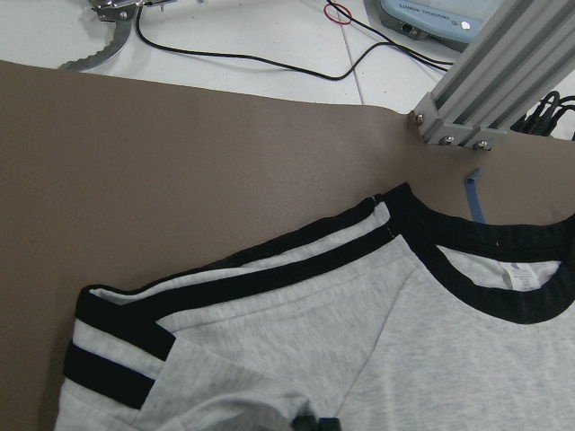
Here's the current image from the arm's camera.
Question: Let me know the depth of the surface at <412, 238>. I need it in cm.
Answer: approximately 27.2cm

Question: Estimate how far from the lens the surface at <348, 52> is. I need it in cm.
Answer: approximately 53.3cm

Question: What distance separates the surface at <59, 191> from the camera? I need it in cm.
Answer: approximately 21.8cm

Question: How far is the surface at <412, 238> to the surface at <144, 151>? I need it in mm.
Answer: approximately 176mm

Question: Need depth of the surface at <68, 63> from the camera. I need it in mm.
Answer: approximately 373mm

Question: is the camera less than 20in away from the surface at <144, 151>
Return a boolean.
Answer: true

